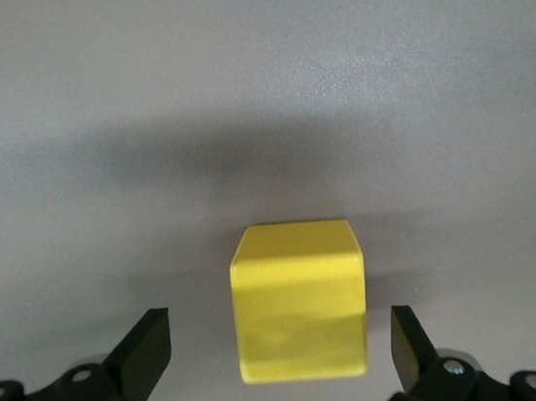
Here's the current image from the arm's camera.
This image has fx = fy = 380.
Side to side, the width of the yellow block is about 1.9 inches.
